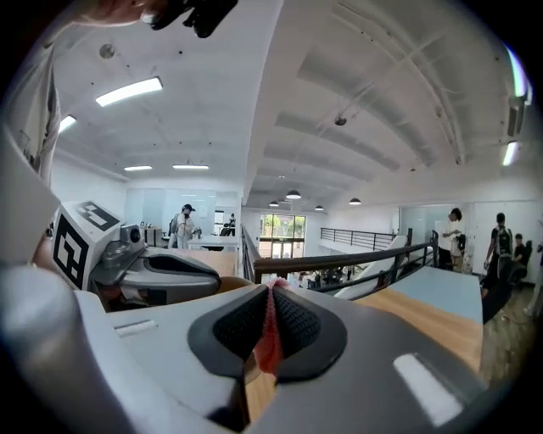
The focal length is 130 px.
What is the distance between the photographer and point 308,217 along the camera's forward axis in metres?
8.07

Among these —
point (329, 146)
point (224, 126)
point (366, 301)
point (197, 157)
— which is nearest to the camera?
point (366, 301)

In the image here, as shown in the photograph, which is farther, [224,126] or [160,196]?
[160,196]

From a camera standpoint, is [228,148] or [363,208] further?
[363,208]

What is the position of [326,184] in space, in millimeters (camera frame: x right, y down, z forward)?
(2878, -1867, 6281)

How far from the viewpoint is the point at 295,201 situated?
761.2cm

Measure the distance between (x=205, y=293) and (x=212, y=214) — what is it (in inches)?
210.79

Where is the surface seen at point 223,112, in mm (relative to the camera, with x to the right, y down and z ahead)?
(-1173, -2660, 2506)

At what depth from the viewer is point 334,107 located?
2.11m

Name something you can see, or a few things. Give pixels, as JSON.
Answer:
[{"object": "cloth", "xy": [270, 339]}]

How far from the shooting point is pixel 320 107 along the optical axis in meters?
2.21

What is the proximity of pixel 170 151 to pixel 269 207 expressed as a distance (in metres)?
5.62

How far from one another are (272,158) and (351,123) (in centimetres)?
285.1

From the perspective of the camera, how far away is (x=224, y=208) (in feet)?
18.10

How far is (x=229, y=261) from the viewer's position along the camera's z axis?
4.681ft

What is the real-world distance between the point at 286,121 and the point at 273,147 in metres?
1.27

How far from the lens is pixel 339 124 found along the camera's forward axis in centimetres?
169.5

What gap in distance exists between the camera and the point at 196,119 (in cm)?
260.4
